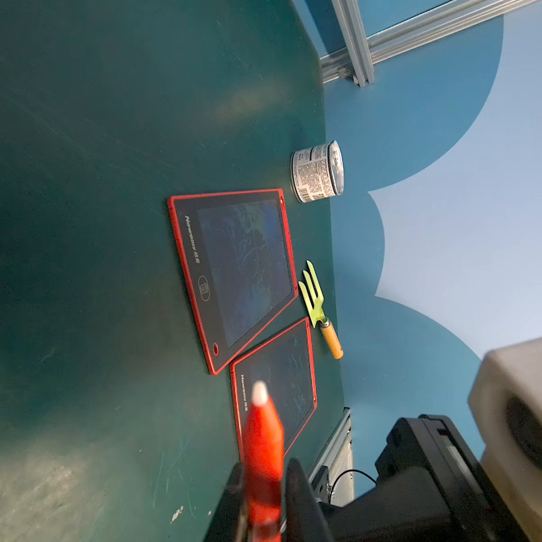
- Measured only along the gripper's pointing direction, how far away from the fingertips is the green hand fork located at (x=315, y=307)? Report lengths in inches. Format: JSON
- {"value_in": 14.9}
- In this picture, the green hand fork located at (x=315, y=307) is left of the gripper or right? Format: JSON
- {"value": "right"}
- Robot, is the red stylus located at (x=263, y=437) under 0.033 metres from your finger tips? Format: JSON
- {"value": true}
